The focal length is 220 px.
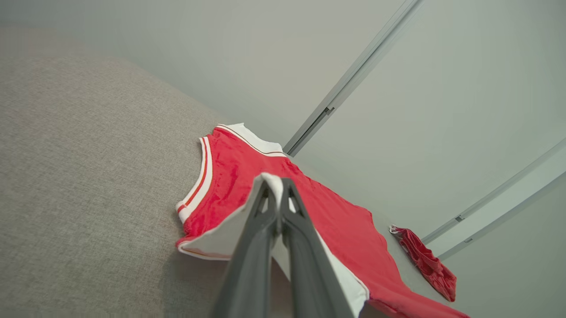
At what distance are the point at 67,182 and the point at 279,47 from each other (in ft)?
2.15

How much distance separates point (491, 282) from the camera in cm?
100.8

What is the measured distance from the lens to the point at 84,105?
24.3cm

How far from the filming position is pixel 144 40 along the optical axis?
2.052ft

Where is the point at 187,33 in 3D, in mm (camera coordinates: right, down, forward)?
(-283, -401, 627)

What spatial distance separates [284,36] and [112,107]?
0.56 m

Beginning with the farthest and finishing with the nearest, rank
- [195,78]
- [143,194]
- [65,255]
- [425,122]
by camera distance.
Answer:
[425,122] > [195,78] > [143,194] > [65,255]

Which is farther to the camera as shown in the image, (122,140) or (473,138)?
(473,138)

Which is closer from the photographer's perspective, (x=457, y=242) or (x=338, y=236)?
(x=338, y=236)

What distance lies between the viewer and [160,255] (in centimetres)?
18.3

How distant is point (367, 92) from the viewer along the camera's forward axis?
30.68 inches

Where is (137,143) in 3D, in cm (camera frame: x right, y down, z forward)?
(-17.1, -3.0, 25.2)

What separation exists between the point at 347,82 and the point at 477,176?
838mm

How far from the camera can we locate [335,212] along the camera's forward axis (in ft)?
1.45

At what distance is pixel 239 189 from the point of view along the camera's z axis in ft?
0.96

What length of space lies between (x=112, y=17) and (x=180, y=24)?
188 millimetres

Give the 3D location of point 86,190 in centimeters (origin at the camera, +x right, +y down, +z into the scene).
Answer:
(-16.9, 1.9, 18.0)

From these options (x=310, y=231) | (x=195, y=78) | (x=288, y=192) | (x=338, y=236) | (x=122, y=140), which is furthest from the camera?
(x=195, y=78)

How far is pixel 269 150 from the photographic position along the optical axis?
1.512 feet

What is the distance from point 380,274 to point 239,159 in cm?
31.1

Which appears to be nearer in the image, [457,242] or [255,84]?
[255,84]

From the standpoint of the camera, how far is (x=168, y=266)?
0.595ft

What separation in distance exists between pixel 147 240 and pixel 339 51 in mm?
738
